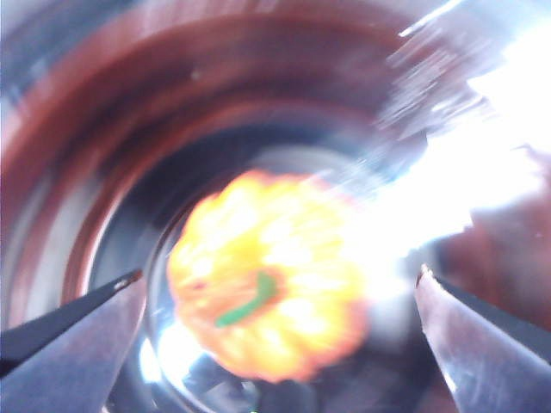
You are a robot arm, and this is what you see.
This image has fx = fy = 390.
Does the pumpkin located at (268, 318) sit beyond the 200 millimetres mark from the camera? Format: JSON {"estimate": false}
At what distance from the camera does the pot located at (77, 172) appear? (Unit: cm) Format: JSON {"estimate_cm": 17.6}
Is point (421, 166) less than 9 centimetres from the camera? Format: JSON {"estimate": false}
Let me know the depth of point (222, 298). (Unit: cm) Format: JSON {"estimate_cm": 13.3}
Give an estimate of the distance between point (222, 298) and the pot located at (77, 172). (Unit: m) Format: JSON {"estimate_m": 0.096}
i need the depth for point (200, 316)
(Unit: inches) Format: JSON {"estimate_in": 5.3}
